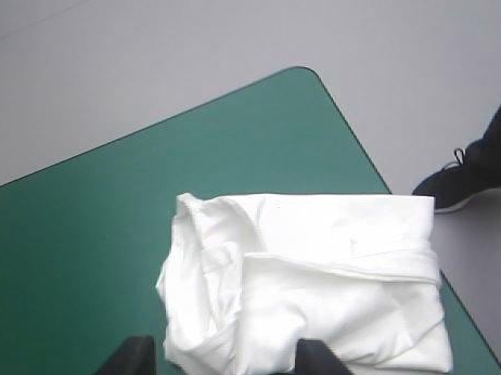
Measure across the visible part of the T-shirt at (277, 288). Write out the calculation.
Real size ≈ 26.0 cm
Endpoints: (160, 294), (440, 281)
Size in the image = sqrt((440 - 160)^2 + (294 - 281)^2) = 280 px
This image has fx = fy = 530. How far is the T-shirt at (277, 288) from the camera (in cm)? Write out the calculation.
Depth = focal length * real size / size in the image = 530 * 26.0 / 280 = 49.2 cm
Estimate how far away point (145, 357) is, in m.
0.11
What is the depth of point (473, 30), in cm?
149.1
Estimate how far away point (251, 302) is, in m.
0.47
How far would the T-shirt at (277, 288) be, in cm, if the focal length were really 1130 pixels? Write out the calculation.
Depth = focal length * real size / size in the image = 1130 * 26.0 / 280 = 104.9 cm
